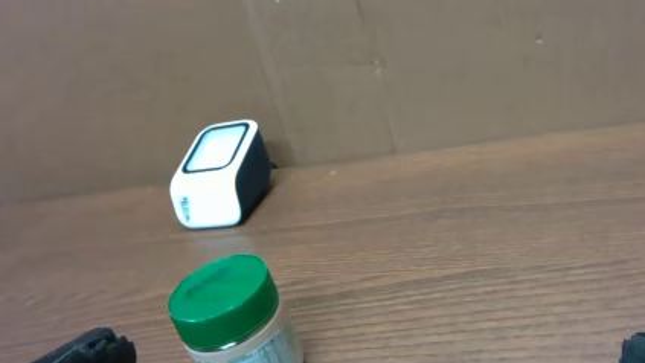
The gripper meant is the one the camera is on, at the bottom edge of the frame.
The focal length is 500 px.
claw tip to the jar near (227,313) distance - 0.221 meters.
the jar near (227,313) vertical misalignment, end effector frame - Down 0.124 meters.
